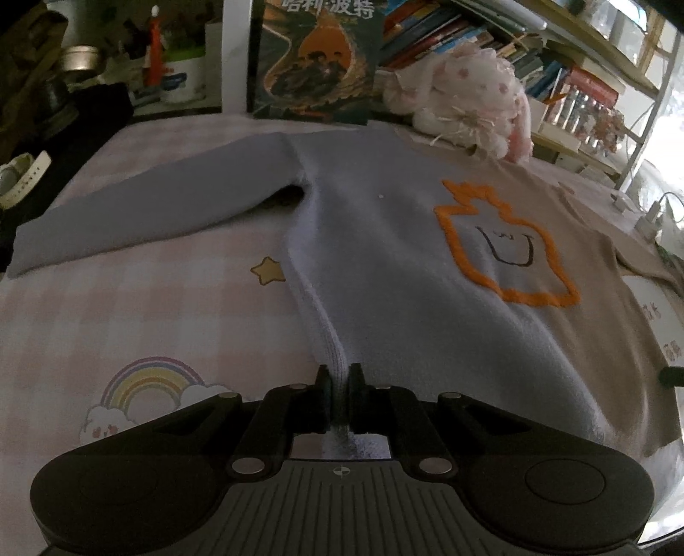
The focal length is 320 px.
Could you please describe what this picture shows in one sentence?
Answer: A long-sleeved top with an orange outline design lies spread on a pink checked cloth, with a black gripper in front and books and other items behind it.
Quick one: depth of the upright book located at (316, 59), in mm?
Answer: 342 millimetres from the camera.
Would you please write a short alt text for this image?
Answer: A black gripper at the hem of a garment laid out on a table.
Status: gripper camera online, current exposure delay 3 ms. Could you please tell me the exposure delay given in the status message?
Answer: It is 3 ms.
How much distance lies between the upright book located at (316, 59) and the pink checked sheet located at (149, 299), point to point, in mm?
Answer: ~367 millimetres
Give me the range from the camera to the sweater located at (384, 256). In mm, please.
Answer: Somewhere near 222 millimetres.
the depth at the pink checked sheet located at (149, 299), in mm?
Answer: Depth: 182 millimetres.
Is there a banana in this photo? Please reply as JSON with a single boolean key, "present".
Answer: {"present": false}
